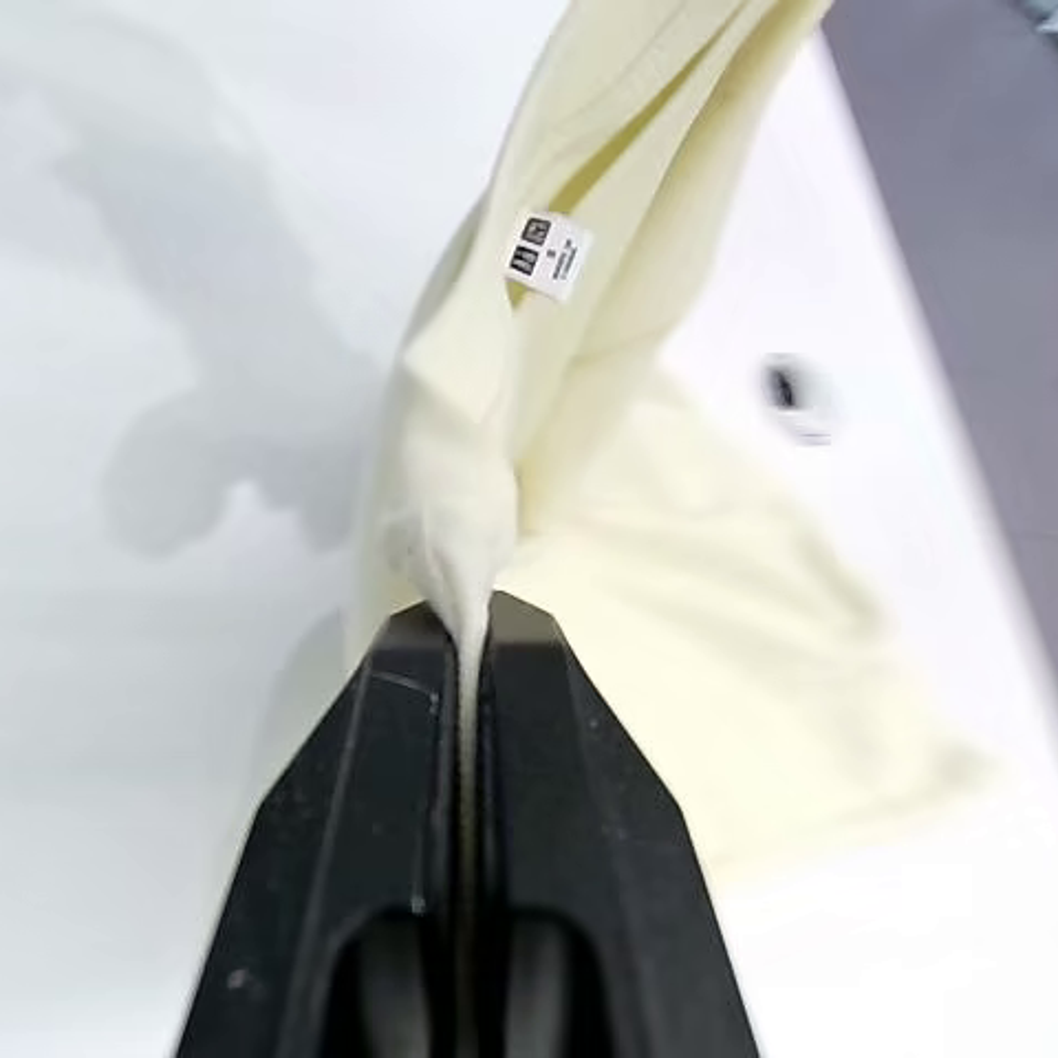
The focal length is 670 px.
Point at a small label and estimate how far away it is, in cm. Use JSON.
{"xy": [545, 252], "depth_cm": 12.7}
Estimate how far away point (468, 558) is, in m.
0.082
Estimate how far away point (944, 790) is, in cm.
33.3
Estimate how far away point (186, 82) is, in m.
0.284
